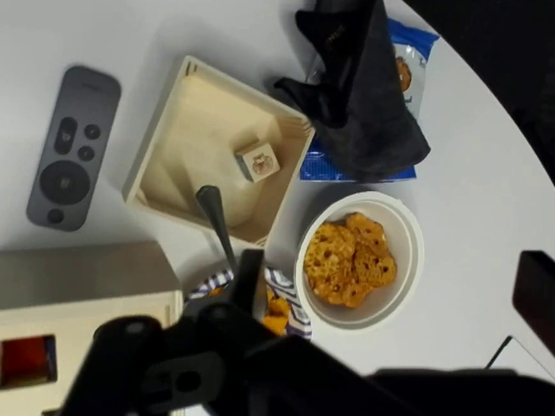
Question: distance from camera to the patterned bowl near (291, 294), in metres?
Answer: About 0.485 m.

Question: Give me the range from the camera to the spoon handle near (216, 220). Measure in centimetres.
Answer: Its depth is about 40.0 cm.

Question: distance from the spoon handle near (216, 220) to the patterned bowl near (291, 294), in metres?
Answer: roughly 0.134 m

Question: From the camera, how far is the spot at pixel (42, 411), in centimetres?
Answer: I'd estimate 32.5 cm.

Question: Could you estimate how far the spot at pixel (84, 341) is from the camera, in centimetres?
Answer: Looks like 32.4 cm.

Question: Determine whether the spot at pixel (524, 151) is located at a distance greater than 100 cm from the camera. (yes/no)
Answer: No.

